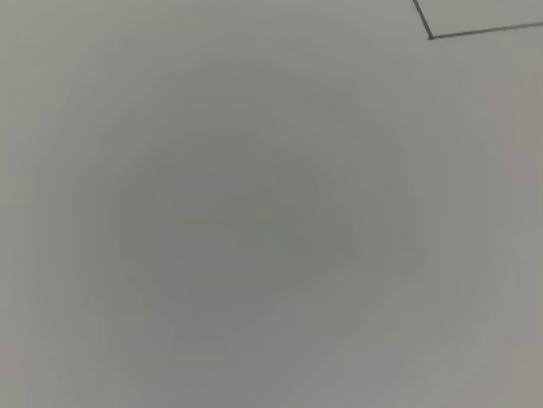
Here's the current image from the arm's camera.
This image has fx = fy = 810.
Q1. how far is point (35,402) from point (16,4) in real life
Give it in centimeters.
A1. around 29.0 cm

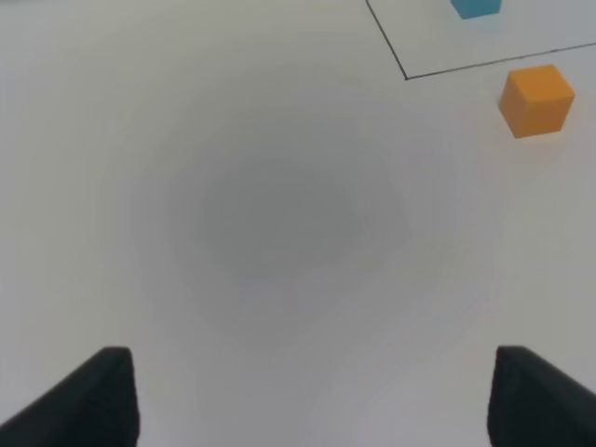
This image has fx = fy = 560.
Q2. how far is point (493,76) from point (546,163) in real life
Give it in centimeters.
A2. around 10.6 cm

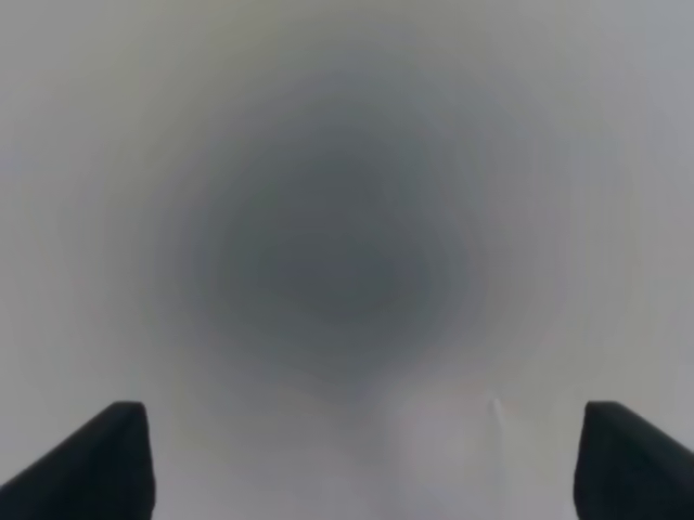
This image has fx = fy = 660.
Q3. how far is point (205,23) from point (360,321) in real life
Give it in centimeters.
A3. around 17.2 cm

